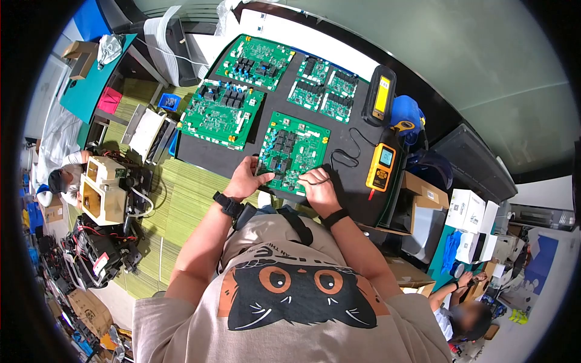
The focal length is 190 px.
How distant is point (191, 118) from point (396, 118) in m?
0.60

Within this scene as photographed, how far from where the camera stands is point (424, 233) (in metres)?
1.00

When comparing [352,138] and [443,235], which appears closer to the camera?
[352,138]

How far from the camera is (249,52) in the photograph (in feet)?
1.52

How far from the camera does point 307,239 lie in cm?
35.0

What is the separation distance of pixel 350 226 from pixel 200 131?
0.45 metres

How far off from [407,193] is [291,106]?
2.674 feet

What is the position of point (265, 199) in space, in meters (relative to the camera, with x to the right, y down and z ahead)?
(-0.271, 0.108, 1.297)

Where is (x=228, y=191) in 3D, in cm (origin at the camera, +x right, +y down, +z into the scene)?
(-15.9, 1.6, 37.1)

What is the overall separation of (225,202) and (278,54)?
1.547 feet

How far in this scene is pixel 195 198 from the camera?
48.58 inches

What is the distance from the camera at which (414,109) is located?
473 millimetres

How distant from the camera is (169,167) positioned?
118.9 cm

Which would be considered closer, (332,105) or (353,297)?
(353,297)

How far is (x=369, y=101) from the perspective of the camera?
0.52 metres

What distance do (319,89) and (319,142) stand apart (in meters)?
0.17

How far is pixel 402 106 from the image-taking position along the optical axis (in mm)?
487

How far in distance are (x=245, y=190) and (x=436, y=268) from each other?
1054 mm

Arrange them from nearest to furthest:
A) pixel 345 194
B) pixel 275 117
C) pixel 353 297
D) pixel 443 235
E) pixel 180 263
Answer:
pixel 353 297
pixel 180 263
pixel 275 117
pixel 345 194
pixel 443 235

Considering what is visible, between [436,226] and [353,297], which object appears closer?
[353,297]

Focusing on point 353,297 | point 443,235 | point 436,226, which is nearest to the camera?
point 353,297

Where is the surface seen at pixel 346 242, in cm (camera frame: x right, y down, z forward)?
(9.7, 13.3, 40.3)

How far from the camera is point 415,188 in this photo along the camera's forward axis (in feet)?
2.18
